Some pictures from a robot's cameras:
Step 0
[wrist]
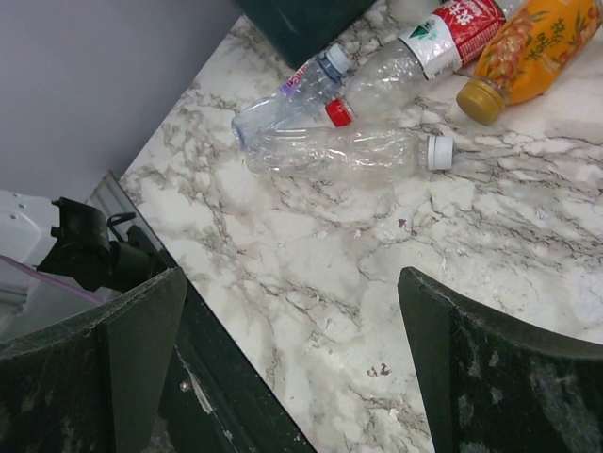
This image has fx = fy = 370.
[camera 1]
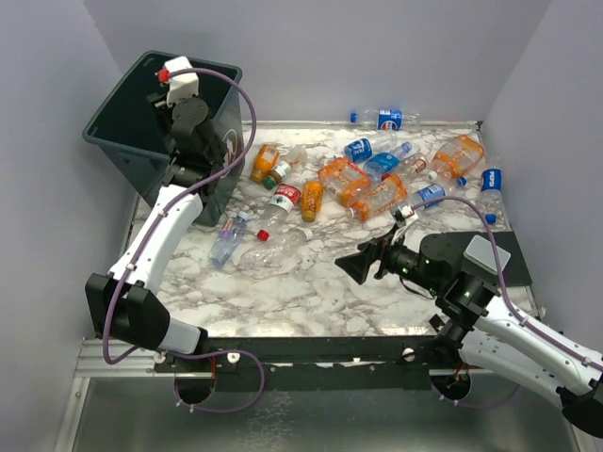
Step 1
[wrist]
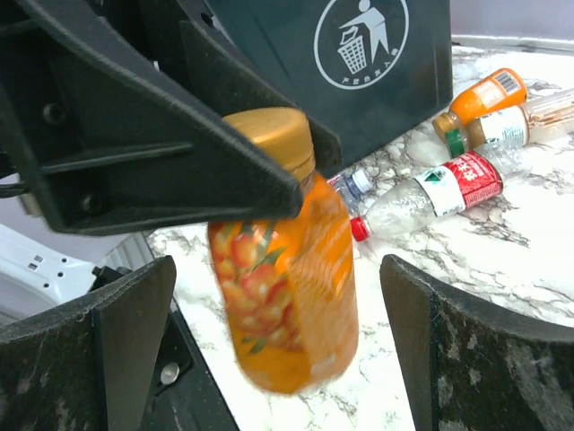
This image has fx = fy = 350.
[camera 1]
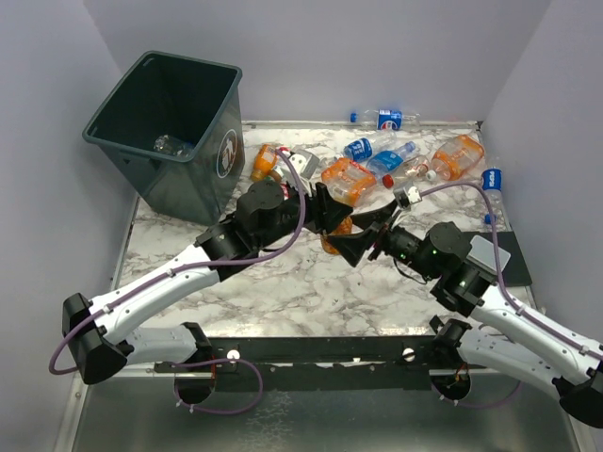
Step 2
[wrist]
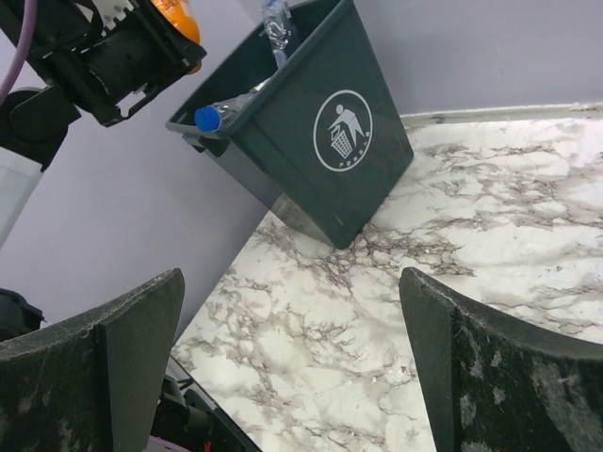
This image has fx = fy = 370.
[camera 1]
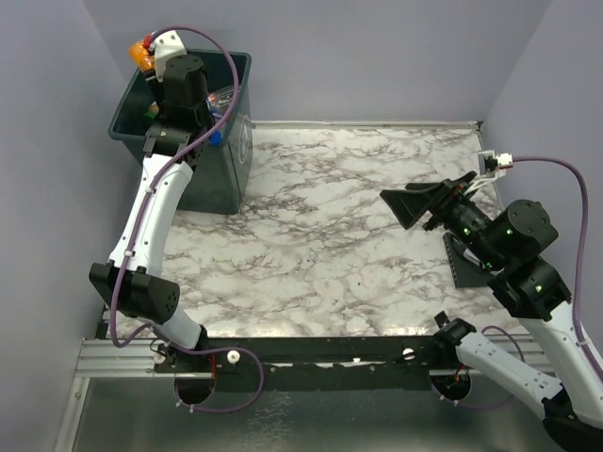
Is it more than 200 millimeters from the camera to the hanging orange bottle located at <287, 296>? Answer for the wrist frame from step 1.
No
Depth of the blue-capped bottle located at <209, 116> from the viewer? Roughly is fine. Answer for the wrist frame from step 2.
Approximately 468 millimeters
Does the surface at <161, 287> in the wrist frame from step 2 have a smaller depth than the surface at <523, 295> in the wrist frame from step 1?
Yes
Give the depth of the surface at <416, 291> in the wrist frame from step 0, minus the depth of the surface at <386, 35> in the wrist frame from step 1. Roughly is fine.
-324 millimeters
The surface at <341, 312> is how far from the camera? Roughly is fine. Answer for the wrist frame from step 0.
Approximately 355 millimeters
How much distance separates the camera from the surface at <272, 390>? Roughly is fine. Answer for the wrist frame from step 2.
Approximately 616 millimeters
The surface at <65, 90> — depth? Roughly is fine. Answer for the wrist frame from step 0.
Approximately 605 millimeters
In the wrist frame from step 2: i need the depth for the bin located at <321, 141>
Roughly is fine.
Approximately 579 millimeters
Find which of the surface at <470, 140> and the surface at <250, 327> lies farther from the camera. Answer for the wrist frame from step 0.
The surface at <250, 327>
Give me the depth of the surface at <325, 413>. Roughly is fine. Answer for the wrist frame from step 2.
Approximately 540 millimeters
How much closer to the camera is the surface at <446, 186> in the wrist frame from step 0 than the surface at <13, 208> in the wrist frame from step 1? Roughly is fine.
277 millimeters
